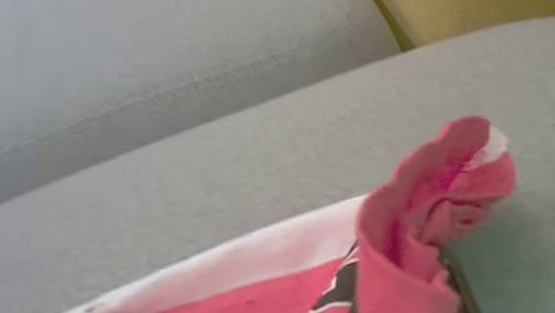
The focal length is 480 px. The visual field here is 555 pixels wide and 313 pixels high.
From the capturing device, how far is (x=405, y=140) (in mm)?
251

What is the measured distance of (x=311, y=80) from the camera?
0.47 meters

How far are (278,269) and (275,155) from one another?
0.10 metres

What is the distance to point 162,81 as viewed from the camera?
0.48m

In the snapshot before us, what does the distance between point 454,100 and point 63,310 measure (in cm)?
22.2

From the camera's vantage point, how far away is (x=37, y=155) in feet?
1.64

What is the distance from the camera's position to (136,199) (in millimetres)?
285

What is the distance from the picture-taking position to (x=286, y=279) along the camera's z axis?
187 millimetres

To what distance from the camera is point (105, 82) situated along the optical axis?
1.647 feet

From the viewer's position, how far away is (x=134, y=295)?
19.9cm

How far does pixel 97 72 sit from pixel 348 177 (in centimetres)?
34.3

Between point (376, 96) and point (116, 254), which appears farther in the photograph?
point (376, 96)

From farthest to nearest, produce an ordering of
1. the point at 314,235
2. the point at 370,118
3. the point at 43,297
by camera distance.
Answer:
the point at 370,118, the point at 43,297, the point at 314,235

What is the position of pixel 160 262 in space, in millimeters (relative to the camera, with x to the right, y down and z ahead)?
(-53, 49, 237)

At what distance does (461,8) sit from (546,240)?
0.33 metres

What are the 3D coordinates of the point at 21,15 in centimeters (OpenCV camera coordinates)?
(-29.1, -16.1, 67.5)

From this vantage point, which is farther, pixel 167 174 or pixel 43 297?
pixel 167 174

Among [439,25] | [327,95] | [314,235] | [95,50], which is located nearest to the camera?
[314,235]

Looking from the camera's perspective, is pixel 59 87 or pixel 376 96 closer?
pixel 376 96

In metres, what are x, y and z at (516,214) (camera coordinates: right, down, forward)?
(0.101, 0.024, 0.188)

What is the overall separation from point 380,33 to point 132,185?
0.29m

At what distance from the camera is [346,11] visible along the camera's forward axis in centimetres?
48.3

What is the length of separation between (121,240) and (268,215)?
0.251ft
